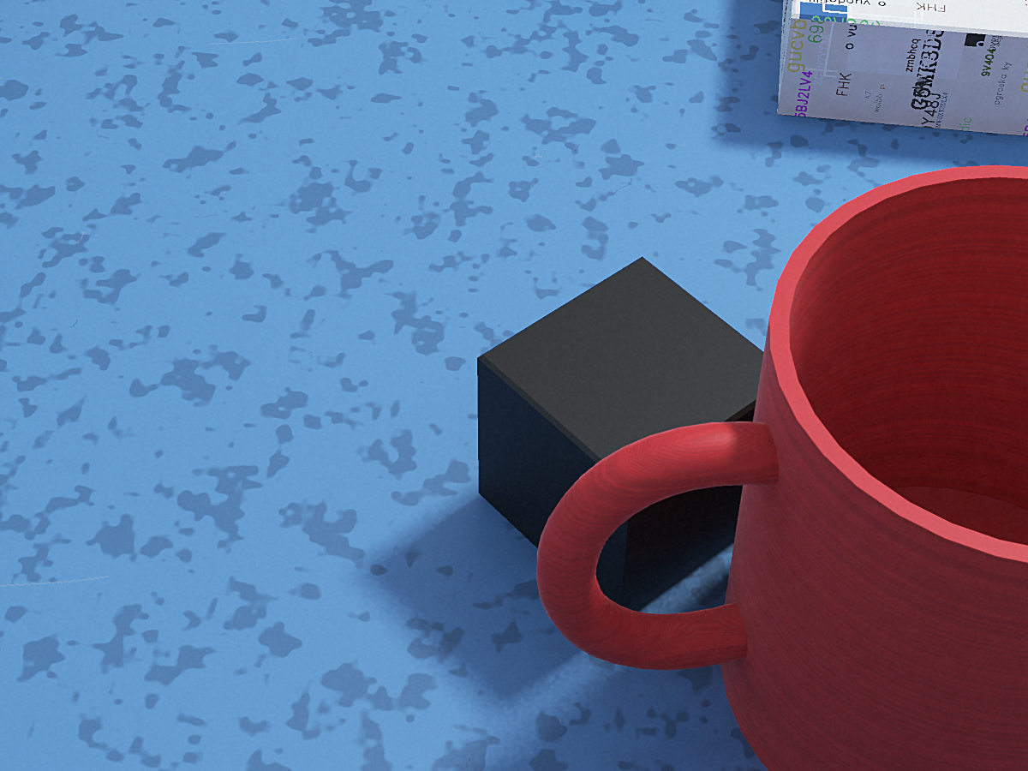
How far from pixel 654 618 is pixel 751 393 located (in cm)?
4.6

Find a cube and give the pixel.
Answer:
(606, 402)

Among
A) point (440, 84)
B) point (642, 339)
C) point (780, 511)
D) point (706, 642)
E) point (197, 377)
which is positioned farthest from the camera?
point (440, 84)

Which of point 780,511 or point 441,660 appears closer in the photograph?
point 780,511

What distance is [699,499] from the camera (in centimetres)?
35.0

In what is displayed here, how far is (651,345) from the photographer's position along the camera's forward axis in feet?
1.154

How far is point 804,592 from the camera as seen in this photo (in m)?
0.299

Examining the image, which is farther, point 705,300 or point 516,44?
point 516,44

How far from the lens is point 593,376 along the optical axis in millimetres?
346

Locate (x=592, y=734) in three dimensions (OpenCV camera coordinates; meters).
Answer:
(0.014, 0.064, 0.344)

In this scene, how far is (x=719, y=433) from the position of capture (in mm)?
292

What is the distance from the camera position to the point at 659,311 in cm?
35.8

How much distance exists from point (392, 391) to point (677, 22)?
5.67 inches

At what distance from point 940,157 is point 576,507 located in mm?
195

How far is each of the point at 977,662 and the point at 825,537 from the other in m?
0.029

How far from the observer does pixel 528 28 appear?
48.3 centimetres

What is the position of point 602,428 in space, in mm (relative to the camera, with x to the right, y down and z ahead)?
(16, 8, 338)

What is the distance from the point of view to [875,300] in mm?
332
